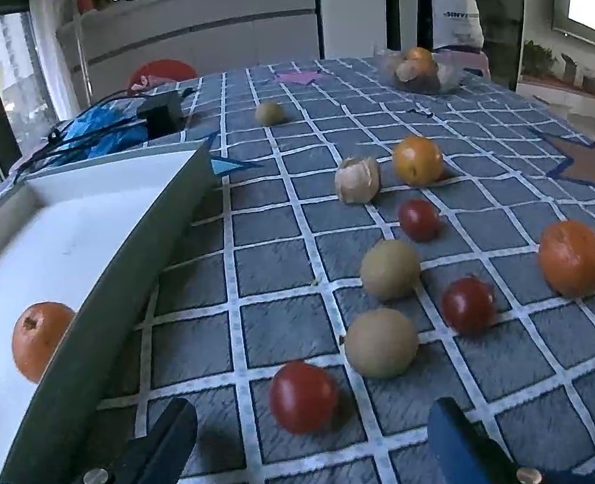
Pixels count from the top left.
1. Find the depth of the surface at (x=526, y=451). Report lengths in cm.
9.2
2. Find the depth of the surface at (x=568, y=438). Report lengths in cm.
9.1
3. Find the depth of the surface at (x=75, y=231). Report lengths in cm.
23.3
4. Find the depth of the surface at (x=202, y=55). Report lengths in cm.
141.3
